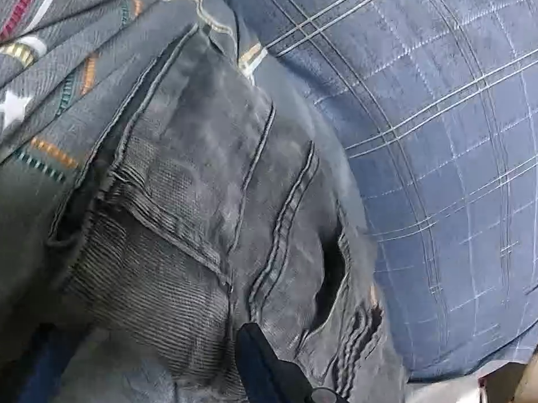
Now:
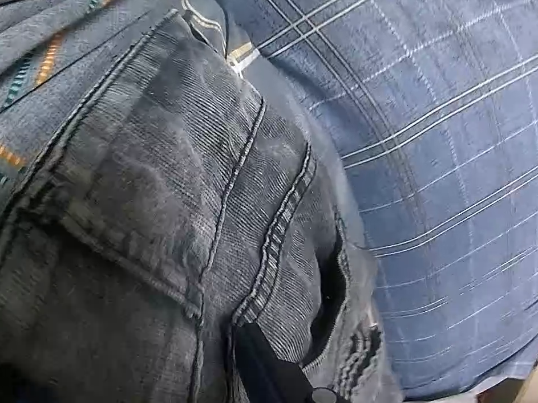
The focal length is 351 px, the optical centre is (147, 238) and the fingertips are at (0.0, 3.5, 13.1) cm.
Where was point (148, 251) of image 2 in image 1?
[192, 232]
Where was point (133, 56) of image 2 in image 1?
[166, 70]
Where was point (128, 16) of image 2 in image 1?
[153, 28]
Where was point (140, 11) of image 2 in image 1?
[162, 22]
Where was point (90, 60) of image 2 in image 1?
[124, 70]
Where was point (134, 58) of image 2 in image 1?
[168, 72]
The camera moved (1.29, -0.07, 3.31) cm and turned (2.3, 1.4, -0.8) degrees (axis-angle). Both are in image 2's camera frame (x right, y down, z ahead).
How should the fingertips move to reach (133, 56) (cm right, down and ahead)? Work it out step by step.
In image 1: (166, 70)
Lens distortion: significant, but it mostly cancels in the depth
Without the rotation = (166, 70) rotated by (-2.3, -1.4, 0.8) degrees = (159, 87)
Disparity in y = 87 - 56 = 31 px
Pixels from centre = 87 - 238 = -151 px
Depth = (focal length * move down - pixels from centre * move ahead) / disparity = (351 * (-0.07) - (-151) * 3.31) / 31 = (-24.57 - (-499.81)) / 31 = 475.24 / 31 = 15.3 cm
Right of the camera ~ -0.7 cm
Down from the camera ~ -8.8 cm
Offset = (right, down, depth) - fingertips = (-0.7, -8.8, 15.3) - (0.0, 3.5, 13.1) = (-0.7, -12.3, 2.2) cm
Would closing now pinch that exact spot? no
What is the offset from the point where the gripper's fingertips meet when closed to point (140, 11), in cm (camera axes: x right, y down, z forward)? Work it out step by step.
In image 1: (162, 22)
Lens distortion: too large to triangulate
Depth ~ 17.9 cm
Right of the camera ~ -0.4 cm
Down from the camera ~ -13.7 cm
Offset = (right, down, depth) - fingertips = (-0.4, -13.7, 17.9) - (0.0, 3.5, 13.1) = (-0.4, -17.2, 4.8) cm
Would closing now pinch that exact spot? no
